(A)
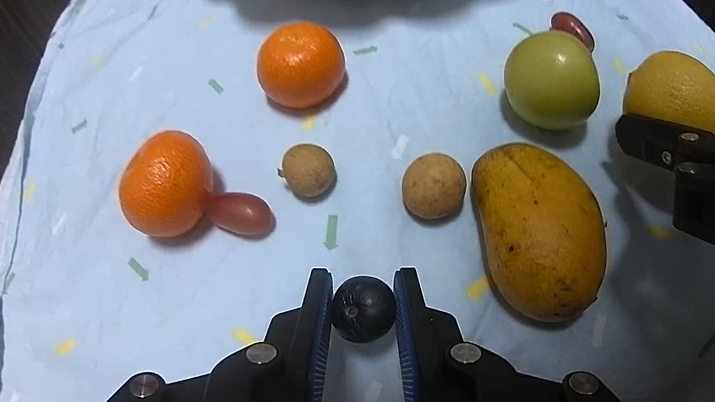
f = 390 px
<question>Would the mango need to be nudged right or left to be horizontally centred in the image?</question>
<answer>Left.</answer>
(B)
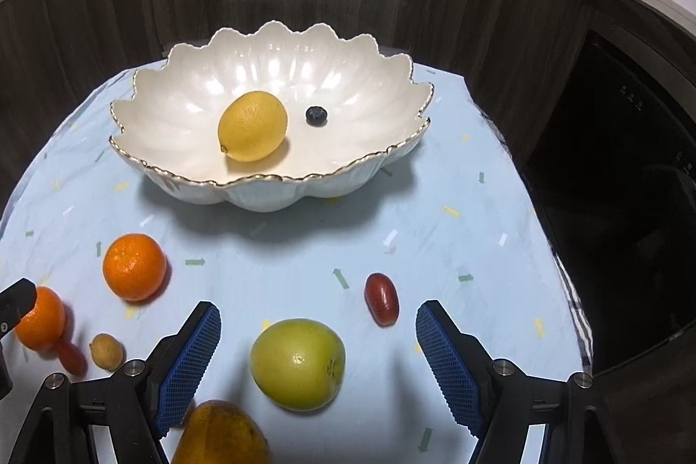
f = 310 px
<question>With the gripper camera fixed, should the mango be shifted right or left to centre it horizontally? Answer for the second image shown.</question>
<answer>Right.</answer>
